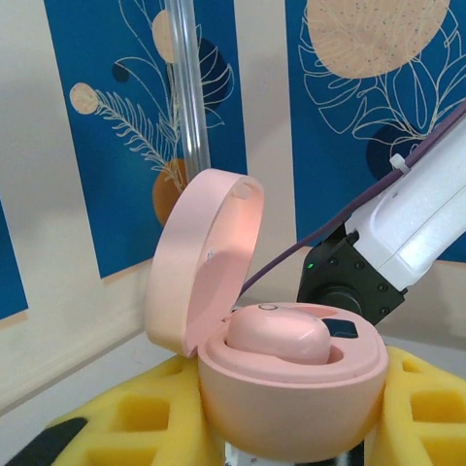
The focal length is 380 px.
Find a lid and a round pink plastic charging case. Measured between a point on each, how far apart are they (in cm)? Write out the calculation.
Lid: pixel (222, 240), depth: about 10.4 cm
Round pink plastic charging case: pixel (281, 410), depth: about 6.3 cm
Difference across the image: about 3.2 cm
Depth difference = 10.4 - 6.3 = 4.1 cm
Total distance = sqrt(difference across the image^2 + depth difference^2) = sqrt(3.2^2 + 4.1^2) = 5.2 cm
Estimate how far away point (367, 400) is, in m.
0.07
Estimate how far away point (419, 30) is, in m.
0.60
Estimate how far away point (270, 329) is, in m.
0.07
